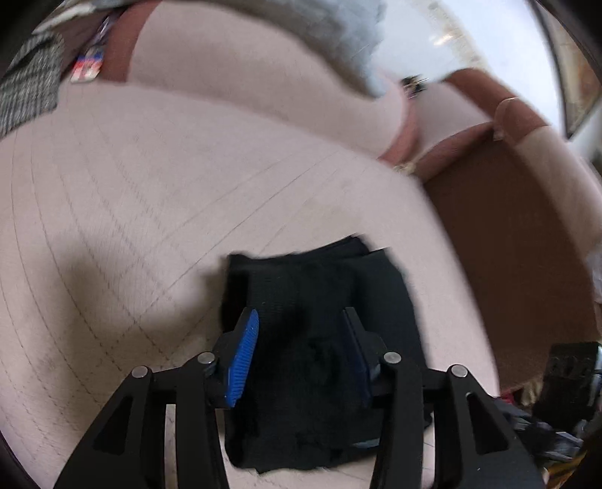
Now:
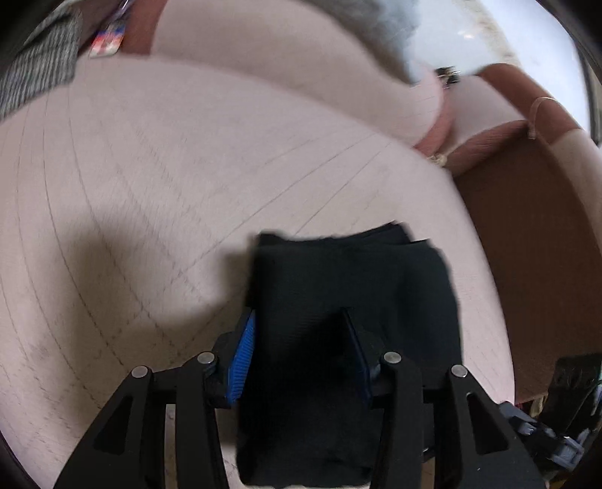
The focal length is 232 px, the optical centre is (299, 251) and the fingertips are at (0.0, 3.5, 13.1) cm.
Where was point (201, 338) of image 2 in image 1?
[184, 346]
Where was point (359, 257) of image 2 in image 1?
[319, 271]
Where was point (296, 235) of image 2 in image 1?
[261, 253]
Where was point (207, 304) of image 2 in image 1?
[187, 317]
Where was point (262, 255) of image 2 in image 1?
[237, 272]
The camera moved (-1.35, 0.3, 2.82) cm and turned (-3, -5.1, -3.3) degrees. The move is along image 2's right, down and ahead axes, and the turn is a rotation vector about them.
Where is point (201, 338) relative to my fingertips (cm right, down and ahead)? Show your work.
In image 1: (184, 346)
Lens distortion: too large to triangulate
Estimated depth ≈ 13.0 cm
Right of the camera ≈ -6.2 cm
Down from the camera ≈ 5.5 cm
From the fingertips = (right, down, depth) - fingertips = (-6.2, 5.5, 13.0) - (0.0, 3.5, 13.1) = (-6.2, 2.0, -0.1) cm
If I closed now, would that point be between the fingertips? no
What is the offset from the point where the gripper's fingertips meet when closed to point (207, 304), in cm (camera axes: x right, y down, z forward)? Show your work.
In image 1: (187, 317)
Lens distortion: too large to triangulate
Estimated depth ≈ 14.2 cm
Right of the camera ≈ -6.1 cm
Down from the camera ≈ 3.5 cm
From the fingertips = (right, down, depth) - fingertips = (-6.1, 3.5, 14.2) - (0.0, 3.5, 13.1) = (-6.1, 0.0, 1.1) cm
If I closed now, would that point be between the fingertips? no
